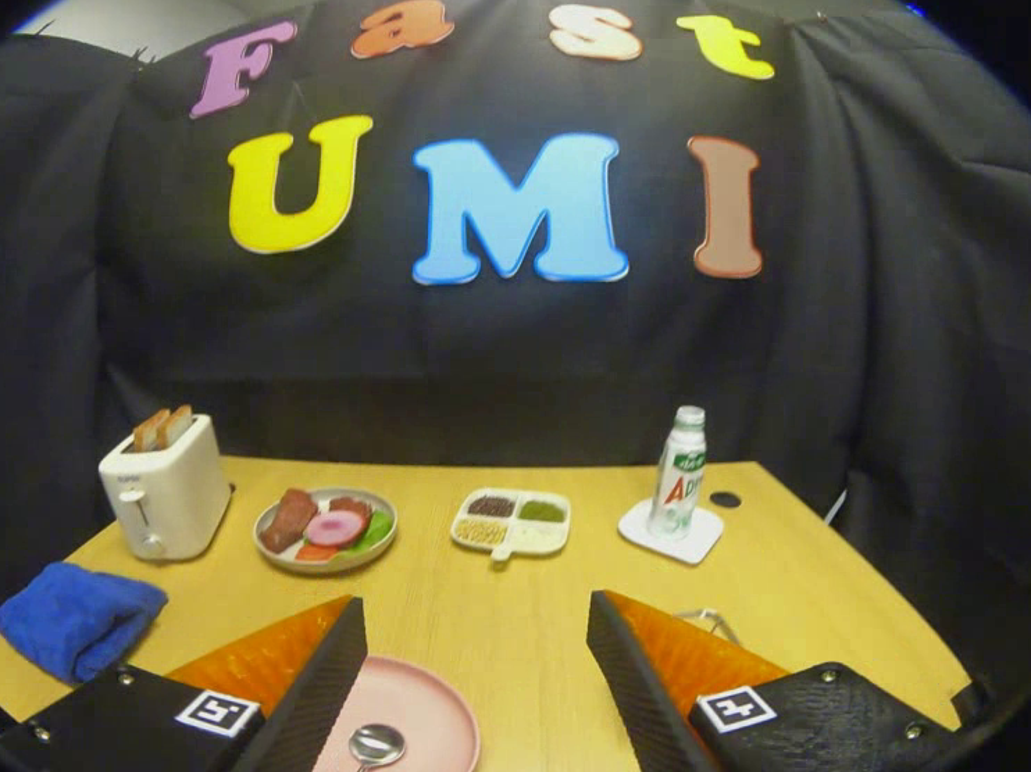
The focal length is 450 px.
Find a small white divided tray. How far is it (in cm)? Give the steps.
Position in the image: (513, 524)
Edge pixels: (452, 525), (570, 525)
Apparent span = 570 − 452 = 118 px
True span ≈ 16.0 cm
Distance = focal length × true span ÷ apparent span = 450 × 16.0 ÷ 118 = 61.0 cm
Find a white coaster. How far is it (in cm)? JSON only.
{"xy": [694, 544], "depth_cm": 52.4}
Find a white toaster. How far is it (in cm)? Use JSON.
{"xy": [164, 497], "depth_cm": 42.5}
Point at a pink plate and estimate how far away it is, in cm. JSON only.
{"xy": [431, 737], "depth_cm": 26.0}
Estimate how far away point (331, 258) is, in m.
0.651
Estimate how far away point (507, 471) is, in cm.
77.5
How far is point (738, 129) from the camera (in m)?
0.535
